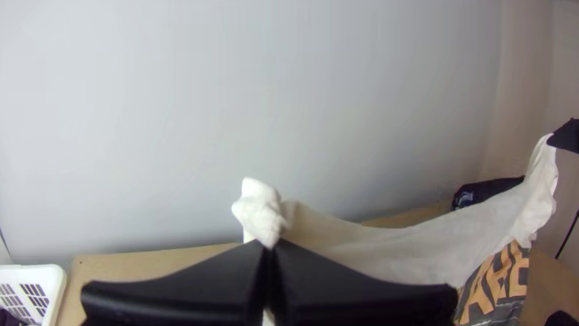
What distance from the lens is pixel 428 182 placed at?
88.2 cm

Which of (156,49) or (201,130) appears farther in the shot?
(201,130)

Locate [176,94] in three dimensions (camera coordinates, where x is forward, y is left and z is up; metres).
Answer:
(0.516, 0.233, 0.145)

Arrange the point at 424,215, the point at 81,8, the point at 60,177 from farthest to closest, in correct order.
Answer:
the point at 424,215 > the point at 60,177 > the point at 81,8

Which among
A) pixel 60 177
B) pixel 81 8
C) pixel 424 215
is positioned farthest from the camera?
pixel 424 215

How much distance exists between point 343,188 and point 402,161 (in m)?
0.221

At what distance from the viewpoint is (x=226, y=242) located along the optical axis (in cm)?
68.7

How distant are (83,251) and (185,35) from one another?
2.020 ft

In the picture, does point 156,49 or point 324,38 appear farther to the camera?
point 324,38

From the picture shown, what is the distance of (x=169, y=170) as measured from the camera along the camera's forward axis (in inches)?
22.42

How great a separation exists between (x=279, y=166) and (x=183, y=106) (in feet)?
0.878

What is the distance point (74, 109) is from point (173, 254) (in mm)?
389

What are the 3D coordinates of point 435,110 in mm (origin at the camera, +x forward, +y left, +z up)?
(769, -469, 171)

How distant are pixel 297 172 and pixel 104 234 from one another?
0.532 m

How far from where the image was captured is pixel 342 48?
597 millimetres

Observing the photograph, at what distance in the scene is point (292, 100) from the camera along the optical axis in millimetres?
607

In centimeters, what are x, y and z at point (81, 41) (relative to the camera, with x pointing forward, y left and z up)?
(39.9, 42.5, 26.4)

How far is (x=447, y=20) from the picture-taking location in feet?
2.166

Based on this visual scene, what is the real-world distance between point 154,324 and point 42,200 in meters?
0.747

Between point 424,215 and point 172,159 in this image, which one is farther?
point 424,215

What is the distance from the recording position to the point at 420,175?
0.851 m

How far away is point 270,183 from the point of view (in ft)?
2.186

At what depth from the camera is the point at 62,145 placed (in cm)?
45.5
